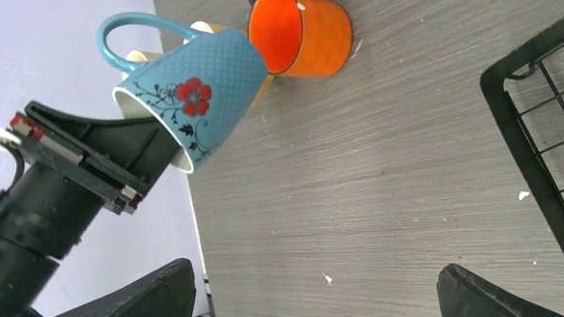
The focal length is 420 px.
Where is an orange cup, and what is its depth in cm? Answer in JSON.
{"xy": [298, 22], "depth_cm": 41.6}
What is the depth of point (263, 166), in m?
0.622
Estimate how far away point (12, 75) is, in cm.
65.8
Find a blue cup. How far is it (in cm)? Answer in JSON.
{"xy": [193, 89], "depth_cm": 29.7}
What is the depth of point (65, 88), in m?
0.711
